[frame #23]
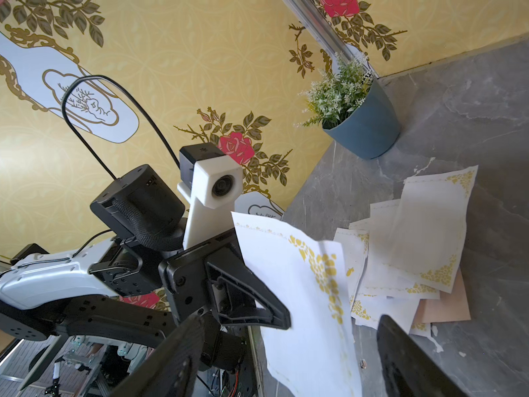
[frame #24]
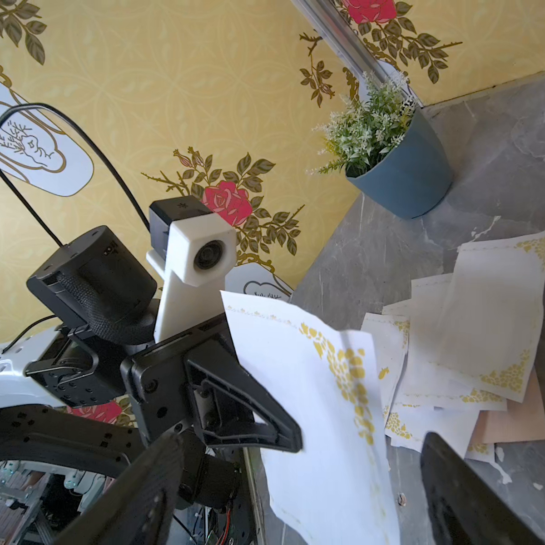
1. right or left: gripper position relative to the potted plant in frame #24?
left
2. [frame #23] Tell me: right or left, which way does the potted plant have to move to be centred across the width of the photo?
left
